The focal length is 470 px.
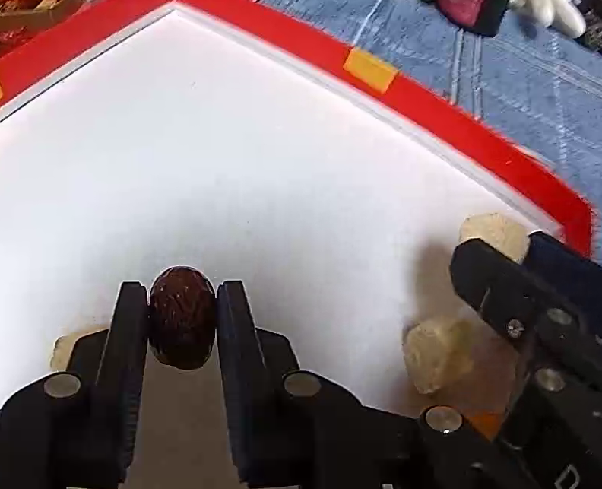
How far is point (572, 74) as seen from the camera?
1.033 feet

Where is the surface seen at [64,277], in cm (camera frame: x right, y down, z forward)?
(-8.2, 1.4, 15.1)

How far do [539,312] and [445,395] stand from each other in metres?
0.06

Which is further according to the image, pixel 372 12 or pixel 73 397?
pixel 372 12

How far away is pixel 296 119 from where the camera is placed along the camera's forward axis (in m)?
0.22

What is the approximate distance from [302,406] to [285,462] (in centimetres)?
1.1

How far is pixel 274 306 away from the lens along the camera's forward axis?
0.545 feet

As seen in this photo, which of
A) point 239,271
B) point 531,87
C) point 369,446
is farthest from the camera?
point 531,87

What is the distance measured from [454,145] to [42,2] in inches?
25.21

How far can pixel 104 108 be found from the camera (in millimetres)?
195

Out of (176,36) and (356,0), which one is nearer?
(176,36)

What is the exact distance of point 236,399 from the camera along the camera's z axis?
8.4 centimetres

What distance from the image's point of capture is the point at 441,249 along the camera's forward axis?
19.8 centimetres

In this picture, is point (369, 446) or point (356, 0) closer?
point (369, 446)

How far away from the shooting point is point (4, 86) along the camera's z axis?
0.17m

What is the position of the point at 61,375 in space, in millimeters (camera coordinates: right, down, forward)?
(-45, 27, 81)

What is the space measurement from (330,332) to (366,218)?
0.05 m

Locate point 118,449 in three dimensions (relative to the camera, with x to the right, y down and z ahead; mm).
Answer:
(-28, 35, 69)

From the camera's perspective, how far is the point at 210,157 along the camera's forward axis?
19.4 cm

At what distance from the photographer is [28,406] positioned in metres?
0.07

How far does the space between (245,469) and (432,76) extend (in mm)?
255

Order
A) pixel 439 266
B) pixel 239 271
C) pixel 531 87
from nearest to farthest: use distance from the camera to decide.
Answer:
pixel 239 271, pixel 439 266, pixel 531 87

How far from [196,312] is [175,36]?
0.583ft
